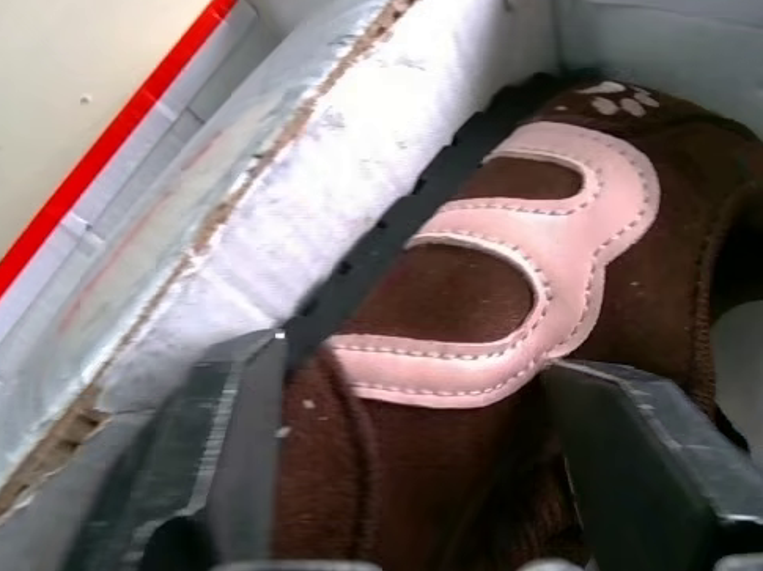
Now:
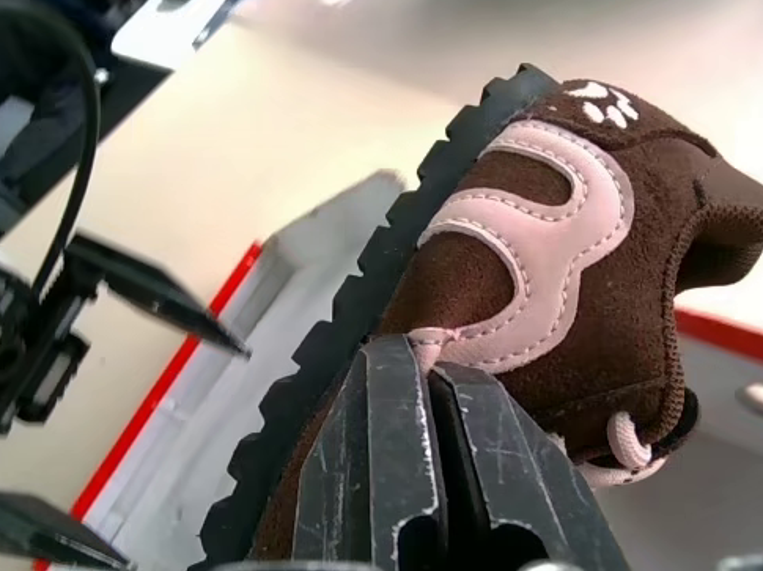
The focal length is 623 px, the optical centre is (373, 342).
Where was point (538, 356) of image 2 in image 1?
moved
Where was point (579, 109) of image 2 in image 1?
moved
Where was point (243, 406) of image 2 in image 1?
[220, 129]
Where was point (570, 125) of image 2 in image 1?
moved
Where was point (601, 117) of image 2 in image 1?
moved
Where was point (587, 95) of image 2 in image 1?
moved
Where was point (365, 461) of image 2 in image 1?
on the gripper
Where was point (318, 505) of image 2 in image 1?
on the gripper
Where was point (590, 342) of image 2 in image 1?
moved
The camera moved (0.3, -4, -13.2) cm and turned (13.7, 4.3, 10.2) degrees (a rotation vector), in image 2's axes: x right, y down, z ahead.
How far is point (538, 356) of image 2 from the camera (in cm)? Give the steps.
Same point in image 1: it moved, so can't triangulate
Depth by eye ≈ 11.3 cm
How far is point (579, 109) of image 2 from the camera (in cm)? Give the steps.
Same point in image 1: it moved, so can't triangulate
Depth by eye ≈ 13.6 cm
